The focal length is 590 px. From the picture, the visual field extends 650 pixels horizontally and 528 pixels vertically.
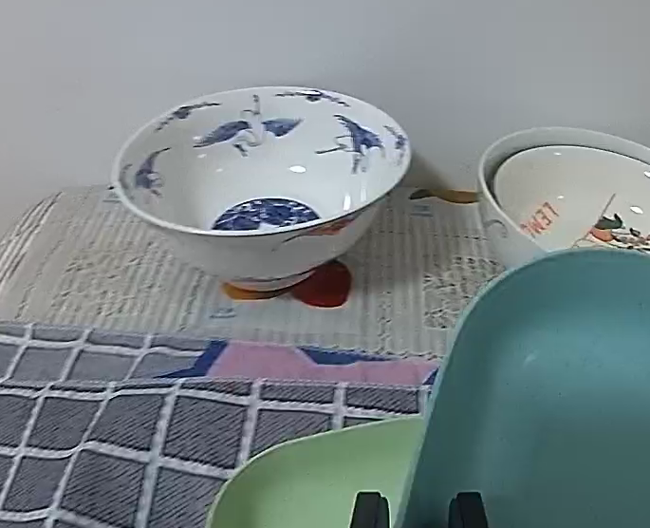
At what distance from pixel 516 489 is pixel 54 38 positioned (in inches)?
17.80

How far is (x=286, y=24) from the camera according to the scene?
15.73 inches

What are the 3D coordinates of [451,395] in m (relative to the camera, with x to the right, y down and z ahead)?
(0.029, 0.031, 0.132)

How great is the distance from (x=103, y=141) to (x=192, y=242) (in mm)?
223

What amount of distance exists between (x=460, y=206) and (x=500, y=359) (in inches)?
12.44

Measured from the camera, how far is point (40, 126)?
455 mm

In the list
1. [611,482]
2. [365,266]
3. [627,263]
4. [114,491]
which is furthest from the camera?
[365,266]

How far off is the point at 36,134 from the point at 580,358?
471mm

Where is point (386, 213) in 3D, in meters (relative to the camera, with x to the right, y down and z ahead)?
(0.046, -0.038, 0.439)

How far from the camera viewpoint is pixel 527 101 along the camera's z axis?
16.51 inches

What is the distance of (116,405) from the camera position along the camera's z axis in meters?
0.286

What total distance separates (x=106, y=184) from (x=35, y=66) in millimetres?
123

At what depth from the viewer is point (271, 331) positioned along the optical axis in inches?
13.53

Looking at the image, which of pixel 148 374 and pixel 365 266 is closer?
pixel 148 374

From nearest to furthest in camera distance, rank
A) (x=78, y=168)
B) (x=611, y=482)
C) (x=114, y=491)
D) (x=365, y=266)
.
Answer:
(x=611, y=482) → (x=114, y=491) → (x=365, y=266) → (x=78, y=168)

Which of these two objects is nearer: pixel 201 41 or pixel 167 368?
pixel 167 368

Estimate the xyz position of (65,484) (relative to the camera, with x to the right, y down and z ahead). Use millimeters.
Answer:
(-126, 97, 242)

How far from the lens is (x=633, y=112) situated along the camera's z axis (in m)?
0.411

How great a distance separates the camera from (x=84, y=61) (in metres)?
0.420

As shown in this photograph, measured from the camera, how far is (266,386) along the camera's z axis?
0.293 m

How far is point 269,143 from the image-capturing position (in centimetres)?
42.9

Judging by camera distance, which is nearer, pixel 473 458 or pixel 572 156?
pixel 473 458

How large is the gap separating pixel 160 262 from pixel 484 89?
0.265 meters
